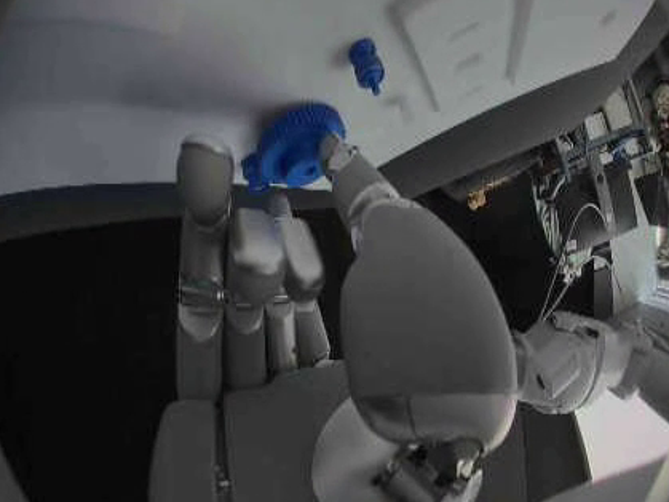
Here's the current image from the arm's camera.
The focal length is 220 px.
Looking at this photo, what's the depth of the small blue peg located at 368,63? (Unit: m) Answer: It's 0.082 meters away.
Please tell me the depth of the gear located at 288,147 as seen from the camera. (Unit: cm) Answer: About 12.3 centimeters.
